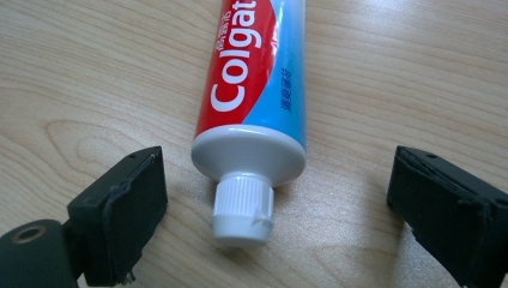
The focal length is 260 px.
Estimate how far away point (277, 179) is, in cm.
8.1
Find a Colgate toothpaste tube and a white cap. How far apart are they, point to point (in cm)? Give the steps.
Colgate toothpaste tube: pixel (249, 141), depth ≈ 7.3 cm
White cap: pixel (243, 196), depth ≈ 7.3 cm
Gap in the image plane ≈ 1.6 cm
Depth gap = 7.3 - 7.3 = 0.0 cm
Distance = √(gap in the image plane² + depth gap²) = √(1.6² + 0.0²) = 1.6 cm
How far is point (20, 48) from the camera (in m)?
0.141
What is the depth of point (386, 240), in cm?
9.4
